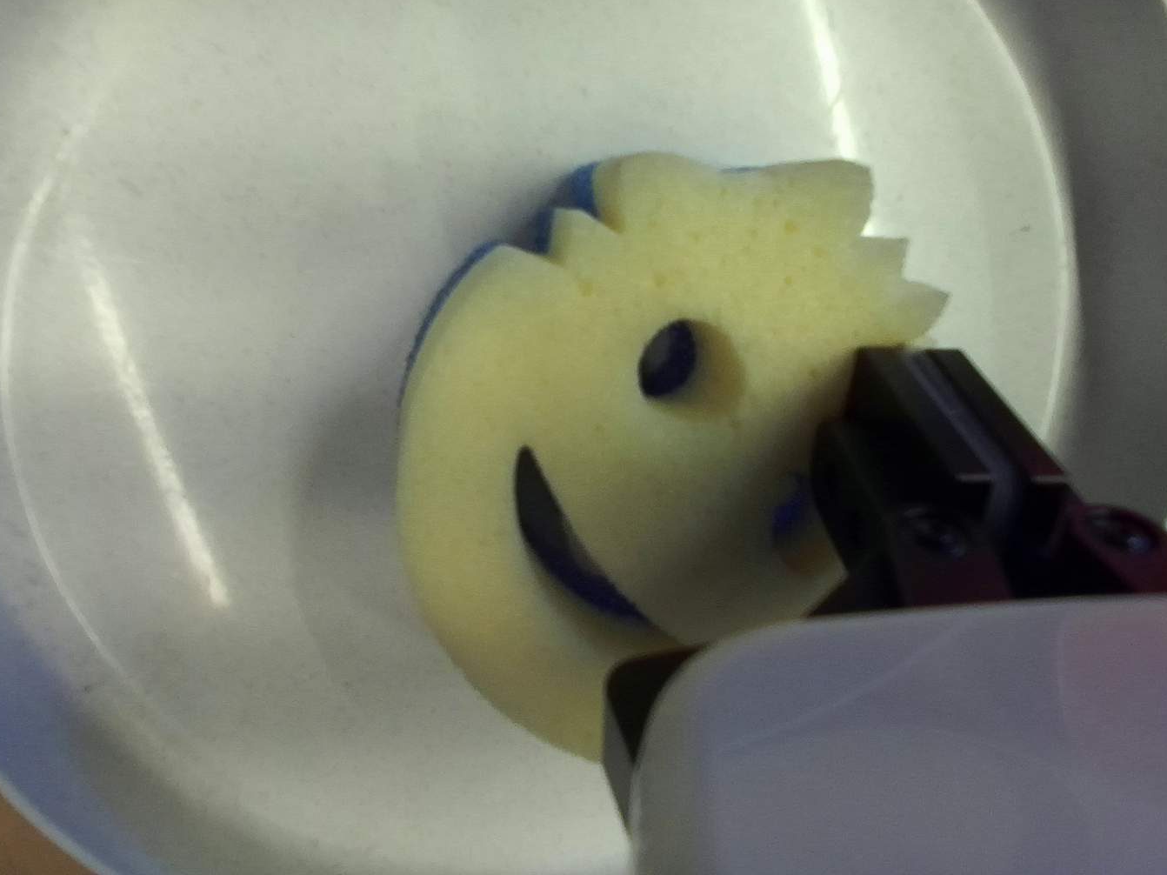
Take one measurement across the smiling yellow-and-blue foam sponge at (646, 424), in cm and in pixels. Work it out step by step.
True size ≈ 9.5 cm
Opposite edges: (413, 588), (906, 243)
Size in pixels = √((906 − 413)² + (588 − 243)²) = 602 px
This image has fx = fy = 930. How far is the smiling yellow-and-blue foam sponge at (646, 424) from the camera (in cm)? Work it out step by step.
Distance = focal length × true size / size in pixels = 930 × 9.5 / 602 = 14.7 cm
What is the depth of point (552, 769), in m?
0.205
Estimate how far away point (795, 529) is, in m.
0.156
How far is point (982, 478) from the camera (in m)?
0.117
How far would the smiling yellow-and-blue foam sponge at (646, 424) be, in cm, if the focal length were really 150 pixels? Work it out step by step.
Distance = focal length × true size / size in pixels = 150 × 9.5 / 602 = 2.4 cm
